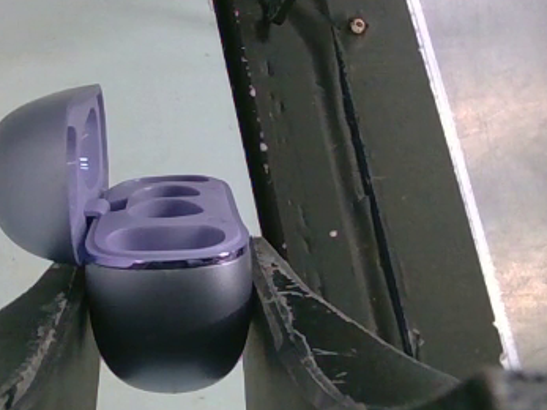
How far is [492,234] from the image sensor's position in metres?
0.422

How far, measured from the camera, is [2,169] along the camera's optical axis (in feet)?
0.333

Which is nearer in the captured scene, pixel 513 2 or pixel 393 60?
pixel 393 60

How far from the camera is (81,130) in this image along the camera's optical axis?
108 mm

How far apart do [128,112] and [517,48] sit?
26.6cm

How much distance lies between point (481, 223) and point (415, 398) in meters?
0.366

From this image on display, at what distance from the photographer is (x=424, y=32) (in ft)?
1.435

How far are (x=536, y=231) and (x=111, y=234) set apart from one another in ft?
1.234

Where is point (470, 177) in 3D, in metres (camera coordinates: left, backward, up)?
(-0.116, -0.426, 0.017)

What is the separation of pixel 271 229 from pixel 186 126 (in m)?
0.072

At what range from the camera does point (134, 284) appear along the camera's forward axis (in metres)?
0.099

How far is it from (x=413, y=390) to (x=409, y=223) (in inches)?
13.09

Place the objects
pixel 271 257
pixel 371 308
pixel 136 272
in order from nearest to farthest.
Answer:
pixel 136 272
pixel 271 257
pixel 371 308

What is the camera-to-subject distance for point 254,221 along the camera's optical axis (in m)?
0.369

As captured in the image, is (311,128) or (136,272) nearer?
(136,272)

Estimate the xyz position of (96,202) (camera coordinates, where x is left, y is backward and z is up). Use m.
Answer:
(0.031, -0.115, 0.000)

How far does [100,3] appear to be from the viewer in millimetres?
363

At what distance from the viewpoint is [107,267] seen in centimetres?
10.0

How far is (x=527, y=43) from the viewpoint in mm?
468

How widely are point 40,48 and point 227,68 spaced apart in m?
0.107

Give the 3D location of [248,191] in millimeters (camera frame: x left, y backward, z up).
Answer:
(15, -371, 8)

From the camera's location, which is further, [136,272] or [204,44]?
[204,44]

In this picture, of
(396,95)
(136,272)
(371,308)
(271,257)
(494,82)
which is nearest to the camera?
(136,272)
